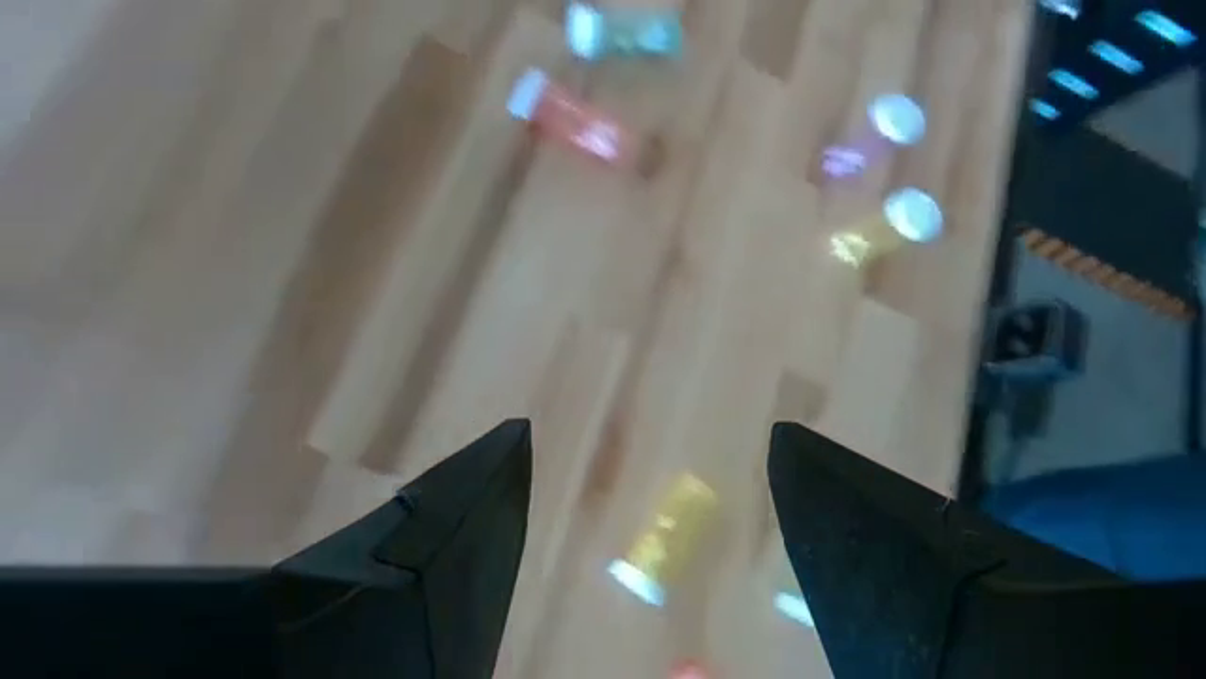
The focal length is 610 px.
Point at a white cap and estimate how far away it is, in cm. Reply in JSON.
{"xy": [911, 208], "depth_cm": 34.1}
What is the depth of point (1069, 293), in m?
1.605
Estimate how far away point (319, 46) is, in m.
0.326
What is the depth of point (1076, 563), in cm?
6.4
